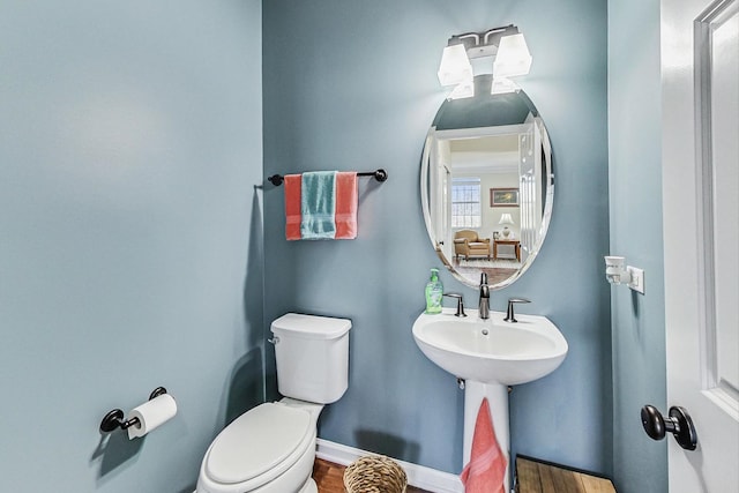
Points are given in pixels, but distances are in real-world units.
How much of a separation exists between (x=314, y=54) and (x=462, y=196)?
1146 mm

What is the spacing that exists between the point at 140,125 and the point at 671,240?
5.50 feet

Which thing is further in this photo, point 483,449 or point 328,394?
point 328,394

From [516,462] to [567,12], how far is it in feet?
6.38

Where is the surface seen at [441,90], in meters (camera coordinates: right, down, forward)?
(0.35, -0.75, 1.51)

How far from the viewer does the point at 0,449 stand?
2.91 feet

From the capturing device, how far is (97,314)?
1.10 meters

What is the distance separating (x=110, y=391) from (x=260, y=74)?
5.65 feet

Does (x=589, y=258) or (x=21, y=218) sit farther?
(x=589, y=258)

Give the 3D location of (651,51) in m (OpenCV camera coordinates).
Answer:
(0.83, -0.58, 0.93)

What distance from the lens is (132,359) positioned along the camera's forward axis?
1198 mm

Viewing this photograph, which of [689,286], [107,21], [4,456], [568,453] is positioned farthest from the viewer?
[568,453]

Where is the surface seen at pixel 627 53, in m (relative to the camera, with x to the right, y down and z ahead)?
(0.90, -0.67, 1.10)

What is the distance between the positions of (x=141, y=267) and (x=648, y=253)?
5.82 feet

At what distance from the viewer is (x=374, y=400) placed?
65.7 inches

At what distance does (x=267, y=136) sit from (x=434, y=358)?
1525 millimetres

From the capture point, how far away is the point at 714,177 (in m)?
0.51

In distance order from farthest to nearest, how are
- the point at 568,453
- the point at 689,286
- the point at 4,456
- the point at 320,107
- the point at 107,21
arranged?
the point at 320,107 > the point at 568,453 > the point at 107,21 > the point at 4,456 > the point at 689,286

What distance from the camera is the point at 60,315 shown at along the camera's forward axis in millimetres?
1011

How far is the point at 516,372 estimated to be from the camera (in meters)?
1.07

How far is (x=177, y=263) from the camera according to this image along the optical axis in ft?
4.51

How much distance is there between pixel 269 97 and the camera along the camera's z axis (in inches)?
73.0

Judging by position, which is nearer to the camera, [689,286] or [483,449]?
[689,286]
